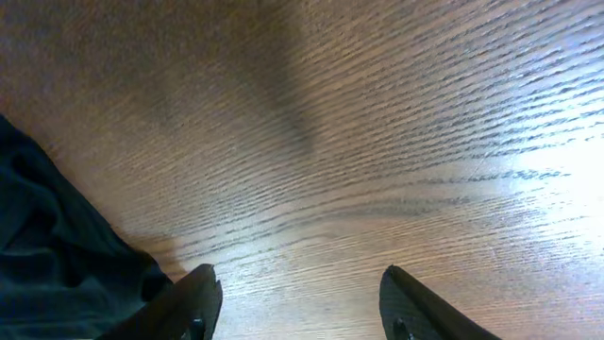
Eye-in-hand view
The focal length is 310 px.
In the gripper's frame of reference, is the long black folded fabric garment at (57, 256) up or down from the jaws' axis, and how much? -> Shift 0.054 m down.
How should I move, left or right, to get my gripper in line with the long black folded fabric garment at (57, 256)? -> Left!
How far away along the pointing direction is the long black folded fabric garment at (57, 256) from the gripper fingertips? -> About 0.073 m, forward only.
